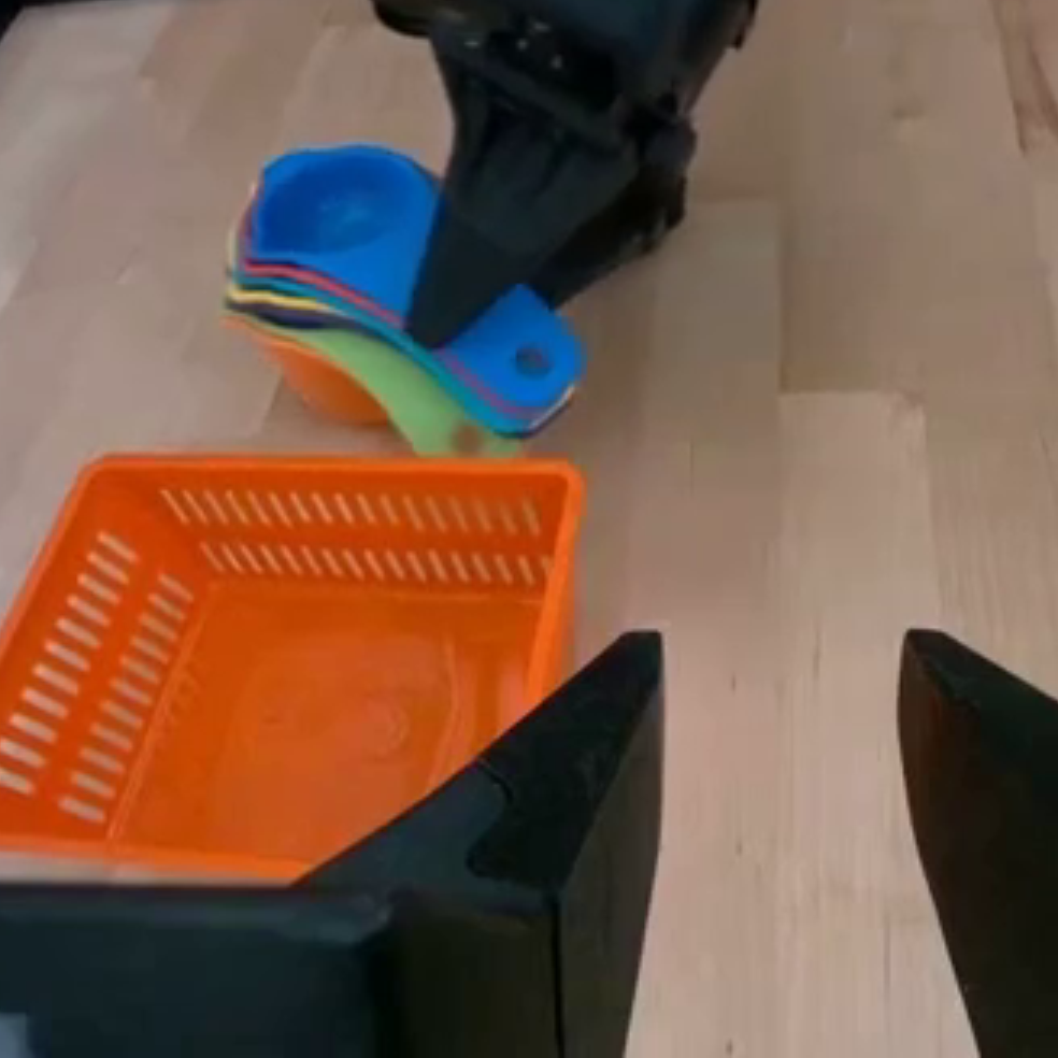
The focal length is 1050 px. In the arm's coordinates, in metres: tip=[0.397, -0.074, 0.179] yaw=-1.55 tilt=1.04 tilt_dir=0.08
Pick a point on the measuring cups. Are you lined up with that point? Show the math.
Measuring cups: pixel (356, 279)
Spot straight below the gripper: (806, 1041)
Error right in the image ≈ -0.118 m
Error up in the image ≈ 0.190 m
Image right, in the arm's axes = (cos(yaw), sin(yaw)) = (cos(-1.55), sin(-1.55)) = (0.021, -1.000)
Image up, in the arm's axes = (-sin(yaw), cos(yaw)) = (1.000, 0.021)
Move = error right · image right + error up · image up = -0.118 · (0.021, -1.000) + 0.190 · (1.000, 0.021) = (0.188, 0.122) m
Target = tip + move = (0.397, -0.074) + (0.188, 0.122) = (0.585, 0.048) m
Length of the move = √(0.188² + 0.122²) = 0.224 m
Lined up (within 0.02 m)? 0.224 ≥ 0.02, so no
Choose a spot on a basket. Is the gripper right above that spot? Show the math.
Basket: pixel (253, 672)
Spot straight below the gripper: (806, 1041)
Error right in the image ≈ -0.163 m
Error up in the image ≈ 0.105 m
Image right, in the arm's axes = (cos(yaw), sin(yaw)) = (cos(-1.55), sin(-1.55)) = (0.021, -1.000)
Image up, in the arm's axes = (-sin(yaw), cos(yaw)) = (1.000, 0.021)
Move = error right · image right + error up · image up = -0.163 · (0.021, -1.000) + 0.105 · (1.000, 0.021) = (0.102, 0.165) m
Target = tip + move = (0.397, -0.074) + (0.102, 0.165) = (0.499, 0.091) m
Length of the move = √(0.102² + 0.165²) = 0.194 m
Lined up (within 0.02 m)? 0.194 ≥ 0.02, so no
